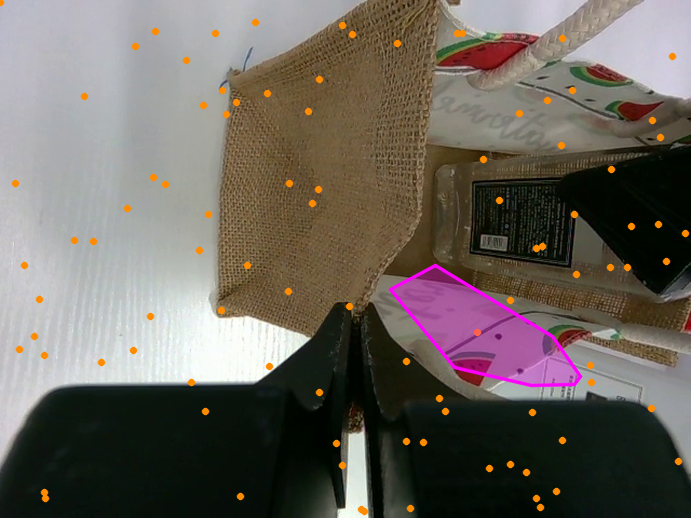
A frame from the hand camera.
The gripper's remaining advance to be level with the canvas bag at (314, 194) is 6.9 centimetres.
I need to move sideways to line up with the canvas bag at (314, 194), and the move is 1.9 centimetres to the left.
